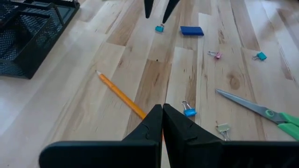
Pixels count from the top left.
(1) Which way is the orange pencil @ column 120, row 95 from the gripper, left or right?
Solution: Left.
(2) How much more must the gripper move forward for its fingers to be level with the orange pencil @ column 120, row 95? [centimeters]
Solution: Roughly 9.6 cm.
